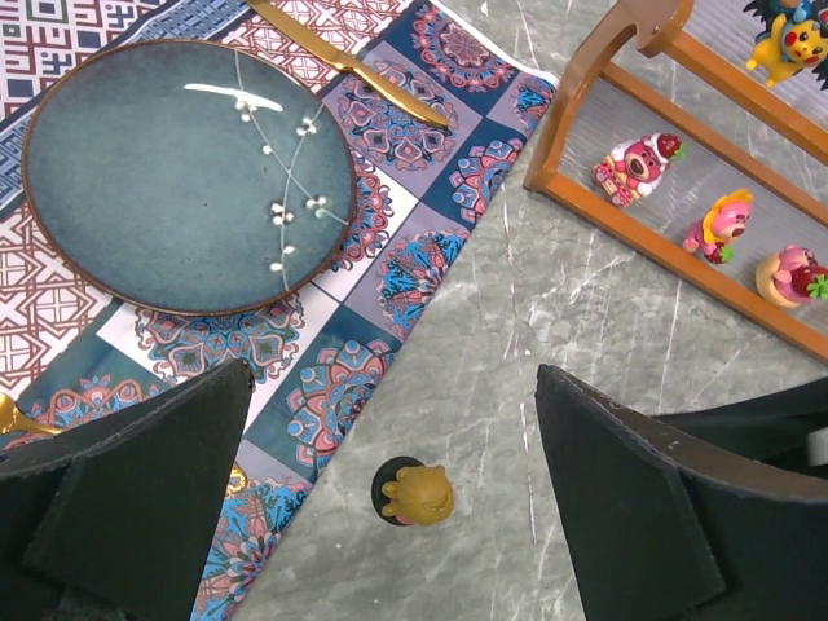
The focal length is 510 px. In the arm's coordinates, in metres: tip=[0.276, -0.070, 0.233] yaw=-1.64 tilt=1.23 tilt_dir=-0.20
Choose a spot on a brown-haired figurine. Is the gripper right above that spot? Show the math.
Brown-haired figurine: pixel (412, 492)
Going straight down, the gripper lands at: (298, 435)
Offset right in the image ≈ 0.068 m
Offset up in the image ≈ -0.035 m
Image right, in the arm's axes = (cos(yaw), sin(yaw)) = (cos(-1.64), sin(-1.64)) = (-0.069, -0.998)
Image up, in the arm's axes = (-sin(yaw), cos(yaw)) = (0.998, -0.069)
Move = offset right · image right + offset up · image up = 0.068 · (-0.069, -0.998) + (-0.035) · (0.998, -0.069) = (-0.040, -0.065) m
New position = tip + move = (0.276, -0.070) + (-0.040, -0.065) = (0.236, -0.135) m
Distance to move = √((-0.040)² + (-0.065)²) = 0.076 m
Lined up (within 0.02 m)? 0.076 ≥ 0.02, so no
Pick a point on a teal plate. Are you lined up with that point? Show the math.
Teal plate: pixel (190, 181)
Going straight down, the gripper lands at: (298, 435)
Offset right in the image ≈ -0.091 m
Offset up in the image ≈ 0.172 m
Image right, in the arm's axes = (cos(yaw), sin(yaw)) = (cos(-1.64), sin(-1.64)) = (-0.069, -0.998)
Image up, in the arm's axes = (-sin(yaw), cos(yaw)) = (0.998, -0.069)
Move = offset right · image right + offset up · image up = -0.091 · (-0.069, -0.998) + 0.172 · (0.998, -0.069) = (0.178, 0.079) m
New position = tip + move = (0.276, -0.070) + (0.178, 0.079) = (0.454, 0.009) m
Distance to move = √(0.178² + 0.079²) = 0.195 m
Lined up (within 0.02 m)? 0.195 ≥ 0.02, so no
